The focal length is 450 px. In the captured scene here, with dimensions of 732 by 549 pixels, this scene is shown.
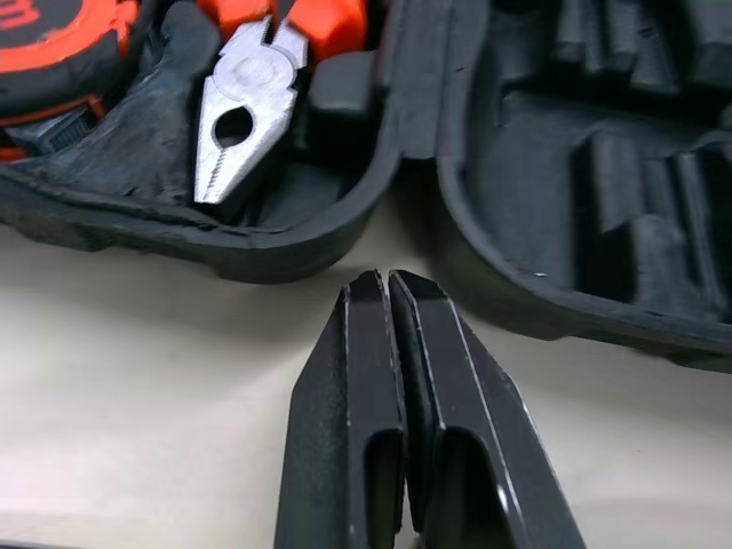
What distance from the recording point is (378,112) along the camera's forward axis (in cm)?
9.8

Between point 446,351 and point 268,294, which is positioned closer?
point 446,351

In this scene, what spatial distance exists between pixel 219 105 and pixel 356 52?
37 millimetres

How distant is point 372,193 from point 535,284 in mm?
35

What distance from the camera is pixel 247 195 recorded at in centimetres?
9.3

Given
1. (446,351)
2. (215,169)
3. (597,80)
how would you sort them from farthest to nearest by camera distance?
(597,80) > (215,169) > (446,351)

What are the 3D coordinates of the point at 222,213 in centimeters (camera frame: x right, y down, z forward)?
(-2.8, -1.2, 8.7)

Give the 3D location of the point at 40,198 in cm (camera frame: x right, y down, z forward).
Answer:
(-6.0, -1.4, 8.2)

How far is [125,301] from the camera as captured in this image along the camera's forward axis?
0.336 ft

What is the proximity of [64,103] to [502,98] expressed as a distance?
106mm

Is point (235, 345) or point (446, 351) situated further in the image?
point (235, 345)

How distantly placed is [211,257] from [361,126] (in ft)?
0.146

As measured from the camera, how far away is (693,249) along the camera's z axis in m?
0.102

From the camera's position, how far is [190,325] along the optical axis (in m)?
0.101

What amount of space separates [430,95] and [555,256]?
0.047m

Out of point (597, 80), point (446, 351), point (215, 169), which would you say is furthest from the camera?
point (597, 80)

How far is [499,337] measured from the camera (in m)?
0.108

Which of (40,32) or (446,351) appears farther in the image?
(40,32)

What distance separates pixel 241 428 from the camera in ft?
0.304

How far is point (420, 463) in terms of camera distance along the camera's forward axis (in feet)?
0.202

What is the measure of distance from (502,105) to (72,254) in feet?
0.384

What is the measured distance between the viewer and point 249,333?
102 millimetres

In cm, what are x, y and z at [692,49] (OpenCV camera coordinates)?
(8.9, -6.1, 12.1)
